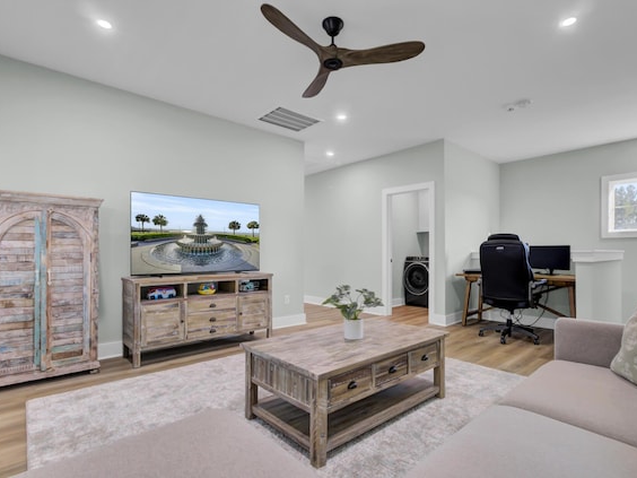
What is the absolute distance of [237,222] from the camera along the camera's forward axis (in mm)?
4296

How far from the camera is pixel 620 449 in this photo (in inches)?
42.0

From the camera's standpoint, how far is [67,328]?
117 inches

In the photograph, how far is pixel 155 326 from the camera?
10.9ft

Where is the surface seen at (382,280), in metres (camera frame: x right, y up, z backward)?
(1.05, -0.68, -5.68)

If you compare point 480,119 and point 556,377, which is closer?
point 556,377

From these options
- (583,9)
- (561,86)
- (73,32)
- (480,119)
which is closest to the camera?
(583,9)

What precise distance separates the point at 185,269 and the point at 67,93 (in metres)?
1.95

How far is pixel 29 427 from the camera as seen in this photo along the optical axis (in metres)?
2.15

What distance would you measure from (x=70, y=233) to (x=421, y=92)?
344 centimetres

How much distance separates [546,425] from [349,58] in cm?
231

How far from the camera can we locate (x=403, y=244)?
6.81 m

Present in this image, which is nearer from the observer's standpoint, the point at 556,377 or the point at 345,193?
the point at 556,377

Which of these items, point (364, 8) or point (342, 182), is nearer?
point (364, 8)

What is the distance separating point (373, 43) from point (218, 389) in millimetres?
2894

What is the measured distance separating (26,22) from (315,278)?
209 inches

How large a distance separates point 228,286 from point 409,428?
8.44 ft

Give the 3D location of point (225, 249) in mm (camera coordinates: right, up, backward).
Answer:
(-1081, -118, -4161)

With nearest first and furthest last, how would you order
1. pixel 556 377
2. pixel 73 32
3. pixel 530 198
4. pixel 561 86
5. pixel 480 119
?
1. pixel 556 377
2. pixel 73 32
3. pixel 561 86
4. pixel 480 119
5. pixel 530 198

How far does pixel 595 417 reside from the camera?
127cm

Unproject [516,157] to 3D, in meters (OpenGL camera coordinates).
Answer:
(3.29, 1.35, -5.65)

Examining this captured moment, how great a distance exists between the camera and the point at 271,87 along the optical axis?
3.47 meters

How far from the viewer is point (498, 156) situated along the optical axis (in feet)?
18.4
